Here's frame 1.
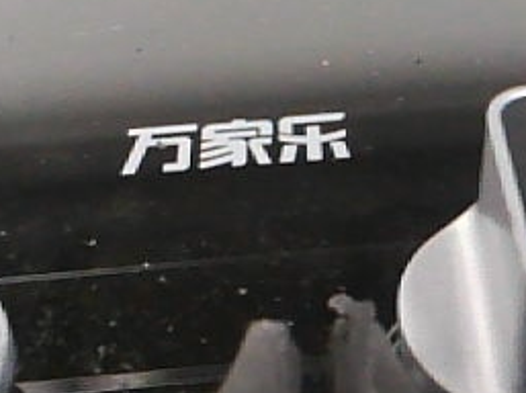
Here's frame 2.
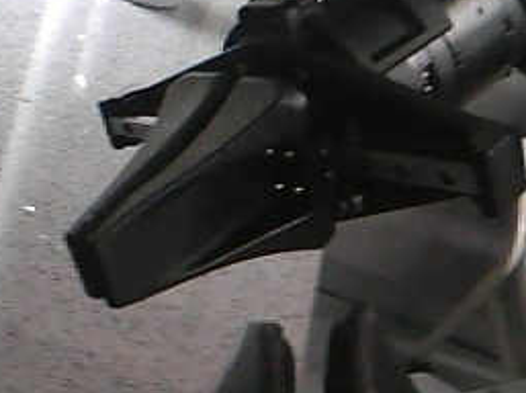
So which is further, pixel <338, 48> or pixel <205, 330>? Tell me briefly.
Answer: pixel <205, 330>
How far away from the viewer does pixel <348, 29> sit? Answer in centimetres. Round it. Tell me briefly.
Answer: Estimated at 36 cm.
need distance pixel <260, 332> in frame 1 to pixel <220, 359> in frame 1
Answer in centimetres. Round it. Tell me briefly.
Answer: roughly 6 cm
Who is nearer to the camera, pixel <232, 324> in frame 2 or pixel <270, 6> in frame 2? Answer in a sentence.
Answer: The nearer one is pixel <270, 6> in frame 2.
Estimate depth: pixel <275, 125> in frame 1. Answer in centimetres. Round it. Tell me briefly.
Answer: About 22 cm from the camera.
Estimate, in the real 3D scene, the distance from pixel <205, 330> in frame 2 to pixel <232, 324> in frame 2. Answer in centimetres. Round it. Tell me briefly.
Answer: Roughly 2 cm.
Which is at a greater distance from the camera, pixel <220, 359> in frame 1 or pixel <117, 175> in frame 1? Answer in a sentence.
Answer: My answer is pixel <117, 175> in frame 1.
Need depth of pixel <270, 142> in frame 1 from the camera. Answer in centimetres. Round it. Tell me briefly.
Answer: Depth: 21 cm.
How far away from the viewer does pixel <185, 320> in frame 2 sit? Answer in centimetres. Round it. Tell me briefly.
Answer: About 66 cm.
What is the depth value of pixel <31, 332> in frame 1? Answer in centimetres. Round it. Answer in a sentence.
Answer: I'd say 18 cm.
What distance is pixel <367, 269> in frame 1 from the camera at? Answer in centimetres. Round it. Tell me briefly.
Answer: Close to 18 cm.
